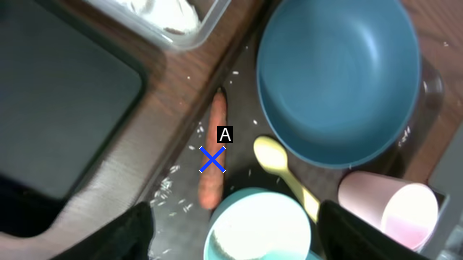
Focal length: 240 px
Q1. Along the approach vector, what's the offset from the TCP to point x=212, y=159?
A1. Projected onto the approach axis, the distance from the fingertips to point x=212, y=159 comes to 5.6 inches.

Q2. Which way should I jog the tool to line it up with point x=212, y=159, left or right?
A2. The side of the gripper that point x=212, y=159 is on is the left.

